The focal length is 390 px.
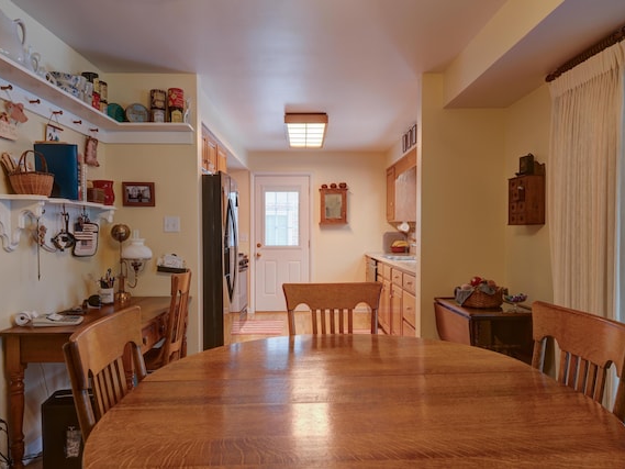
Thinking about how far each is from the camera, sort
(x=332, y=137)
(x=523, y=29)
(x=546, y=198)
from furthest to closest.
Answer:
(x=332, y=137) → (x=546, y=198) → (x=523, y=29)

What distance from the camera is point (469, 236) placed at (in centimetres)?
289

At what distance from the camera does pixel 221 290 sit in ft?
9.74

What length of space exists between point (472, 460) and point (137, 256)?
2.43 metres

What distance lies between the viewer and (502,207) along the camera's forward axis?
2.88 metres

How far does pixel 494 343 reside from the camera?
2.43m

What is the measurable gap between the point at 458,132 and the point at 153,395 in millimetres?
2671

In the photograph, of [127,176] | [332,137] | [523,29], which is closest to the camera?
[523,29]

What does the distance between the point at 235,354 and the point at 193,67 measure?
2160 mm

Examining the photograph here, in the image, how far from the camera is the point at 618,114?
5.58 feet

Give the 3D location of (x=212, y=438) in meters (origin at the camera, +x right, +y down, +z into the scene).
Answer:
(-0.21, 0.43, 0.82)

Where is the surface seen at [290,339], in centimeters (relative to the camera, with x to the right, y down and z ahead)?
(-9, 42, 154)

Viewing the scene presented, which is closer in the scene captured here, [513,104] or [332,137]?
[513,104]

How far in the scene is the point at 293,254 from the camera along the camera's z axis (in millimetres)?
5616

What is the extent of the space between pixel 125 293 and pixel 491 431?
2.41 meters

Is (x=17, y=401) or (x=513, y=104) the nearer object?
(x=17, y=401)

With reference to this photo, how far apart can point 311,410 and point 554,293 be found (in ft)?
6.03

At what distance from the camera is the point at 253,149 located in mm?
5498

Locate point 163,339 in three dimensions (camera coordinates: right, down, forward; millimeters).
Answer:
(-981, 694, 2589)

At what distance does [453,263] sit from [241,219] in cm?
342

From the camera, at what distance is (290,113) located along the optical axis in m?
3.76

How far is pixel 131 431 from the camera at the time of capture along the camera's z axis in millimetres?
862

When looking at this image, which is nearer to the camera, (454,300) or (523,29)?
(523,29)
